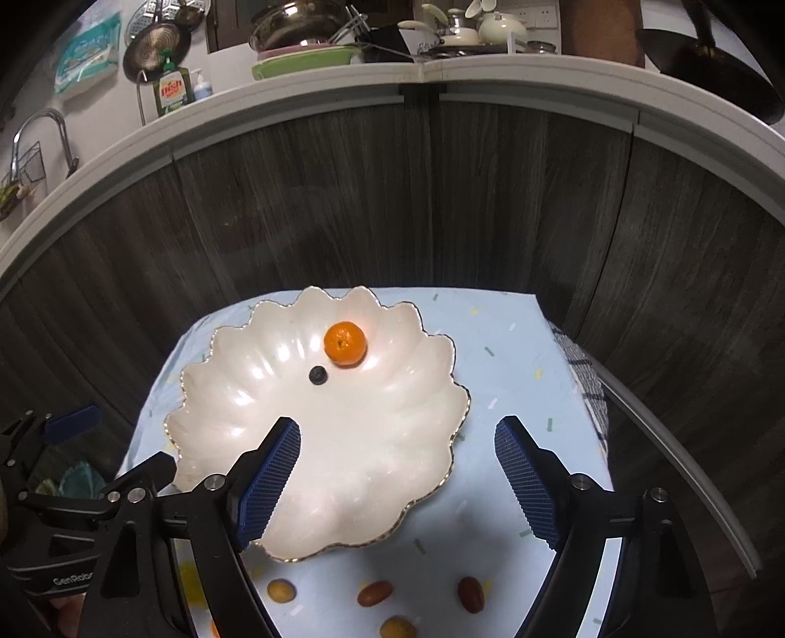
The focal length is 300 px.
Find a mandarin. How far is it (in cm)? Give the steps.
Pixel: (345, 342)
Endpoints: (333, 324), (357, 364)
Size in the image = sqrt((357 - 333)**2 + (364 - 324)**2) = 47 px
Actual size ~ 5.1 cm
Distance = focal length * actual size / size in the image = 300 * 5.1 / 47 = 32.6 cm
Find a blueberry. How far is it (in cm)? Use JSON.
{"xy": [318, 376], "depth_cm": 31.9}
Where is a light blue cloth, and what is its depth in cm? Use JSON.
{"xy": [515, 373], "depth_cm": 31.7}
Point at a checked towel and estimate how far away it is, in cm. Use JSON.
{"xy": [587, 388], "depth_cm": 29.3}
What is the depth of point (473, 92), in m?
0.34
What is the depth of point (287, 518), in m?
0.21
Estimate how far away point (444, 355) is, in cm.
27.0
